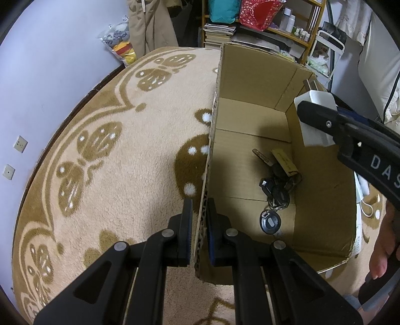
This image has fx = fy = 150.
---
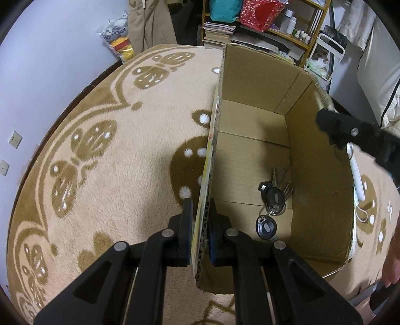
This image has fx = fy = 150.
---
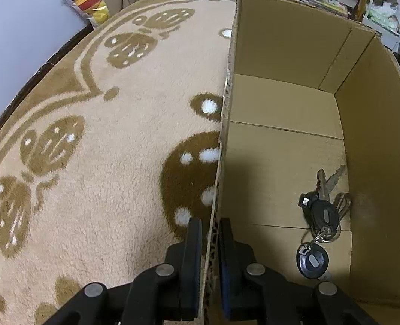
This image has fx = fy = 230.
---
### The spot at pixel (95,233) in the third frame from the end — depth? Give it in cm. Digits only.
16.8

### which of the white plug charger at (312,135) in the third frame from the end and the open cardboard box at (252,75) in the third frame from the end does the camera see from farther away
open cardboard box

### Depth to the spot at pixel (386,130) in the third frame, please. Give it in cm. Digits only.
14.6

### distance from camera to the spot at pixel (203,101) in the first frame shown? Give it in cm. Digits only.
26.2

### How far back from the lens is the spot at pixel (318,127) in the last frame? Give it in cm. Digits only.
22.3

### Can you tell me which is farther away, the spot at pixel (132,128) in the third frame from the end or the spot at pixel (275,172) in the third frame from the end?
spot at pixel (132,128) in the third frame from the end

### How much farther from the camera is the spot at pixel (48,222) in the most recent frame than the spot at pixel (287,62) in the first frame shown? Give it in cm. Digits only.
4.6

